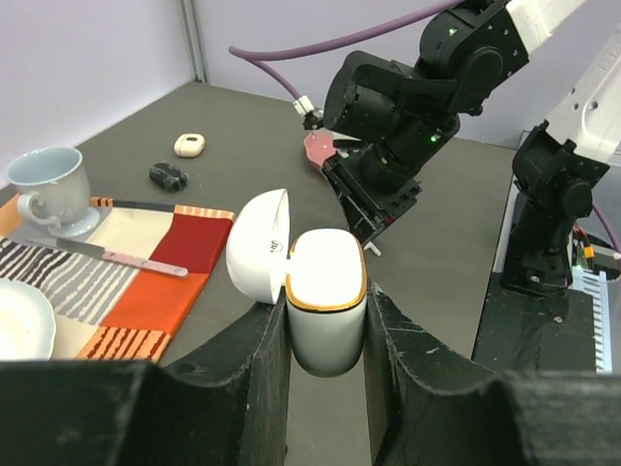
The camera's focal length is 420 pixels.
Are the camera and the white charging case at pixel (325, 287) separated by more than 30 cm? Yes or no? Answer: no
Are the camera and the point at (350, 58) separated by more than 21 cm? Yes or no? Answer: yes
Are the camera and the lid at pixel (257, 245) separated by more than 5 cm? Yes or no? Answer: yes
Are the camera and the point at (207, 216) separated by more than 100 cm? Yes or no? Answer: no
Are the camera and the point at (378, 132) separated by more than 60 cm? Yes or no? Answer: no
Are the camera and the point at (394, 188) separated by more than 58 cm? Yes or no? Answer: no
